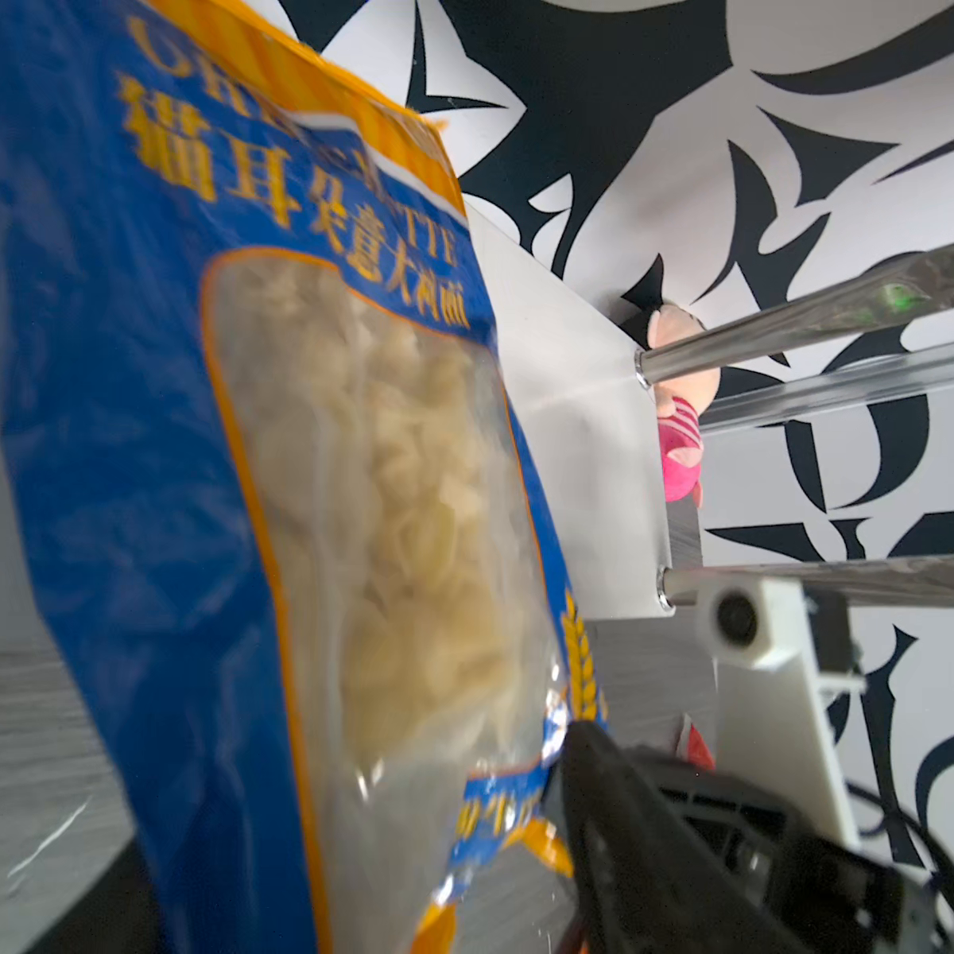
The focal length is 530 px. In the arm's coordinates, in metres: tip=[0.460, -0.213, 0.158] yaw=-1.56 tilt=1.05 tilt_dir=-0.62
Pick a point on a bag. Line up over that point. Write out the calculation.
Bag: pixel (253, 167)
Spot straight below the gripper: (116, 706)
Gap right in the picture ≈ -0.032 m (as if seen from straight overhead; perspective puts the point's pixel right of the landing spot)
Gap up in the picture ≈ 0.111 m
Picture right, in the arm's axes = (cos(yaw), sin(yaw)) = (cos(-1.56), sin(-1.56)) = (0.011, -1.000)
Picture up, in the arm's axes = (-sin(yaw), cos(yaw)) = (1.000, 0.011)
Move = gap right * picture right + gap up * picture up = -0.032 * (0.011, -1.000) + 0.111 * (1.000, 0.011) = (0.111, 0.033) m
Target = tip + move = (0.460, -0.213) + (0.111, 0.033) = (0.571, -0.180) m
Length of the move = sqrt(0.111^2 + 0.033^2) = 0.116 m
Already lined up (within 0.02 m)? 0.116 >= 0.02, so no
